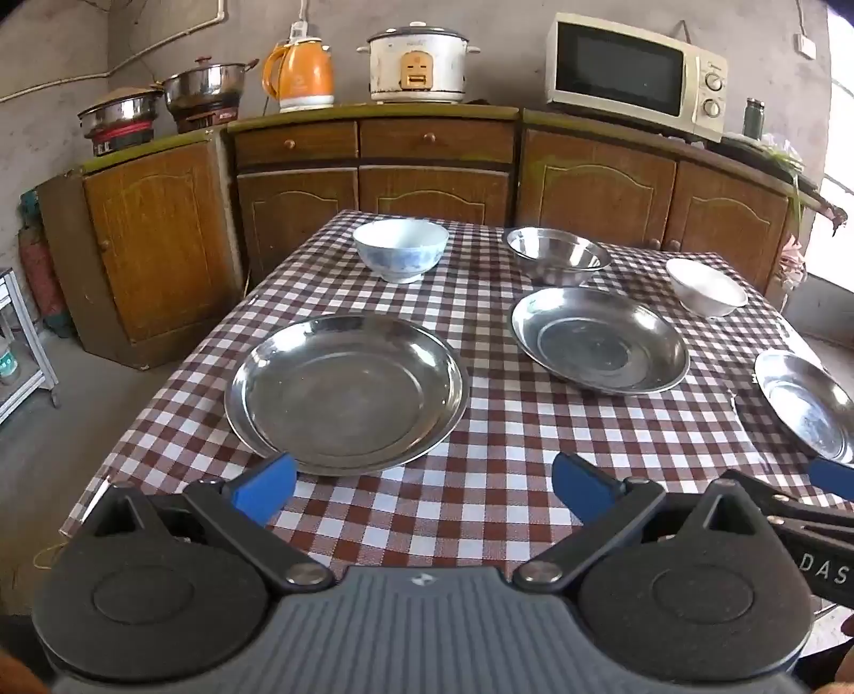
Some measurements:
- To pick up the white bowl at [398, 249], how wide is it across?
- 11.0 cm.
- How far back from the lens is the microwave at [618, 71]?
- 66.9 cm.
- Estimate the distance between the camera and the steel bowl at [547, 246].
- 59.8 cm.
